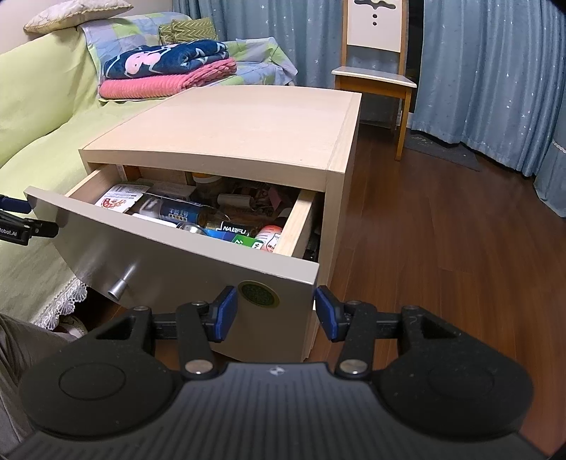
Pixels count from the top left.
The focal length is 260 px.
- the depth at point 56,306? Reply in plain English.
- The distance from the camera to point 56,306 comes out to 44.5 centimetres.
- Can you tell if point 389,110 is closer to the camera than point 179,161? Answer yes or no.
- No.
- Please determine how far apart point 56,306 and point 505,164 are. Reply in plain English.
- The Euclidean distance from point 56,306 to point 505,164 measures 215.9 centimetres.
